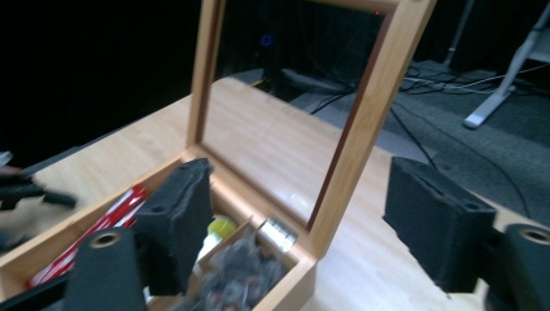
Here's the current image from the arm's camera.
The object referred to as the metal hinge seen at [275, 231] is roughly 35 mm long.
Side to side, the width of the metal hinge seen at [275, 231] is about 20 mm.
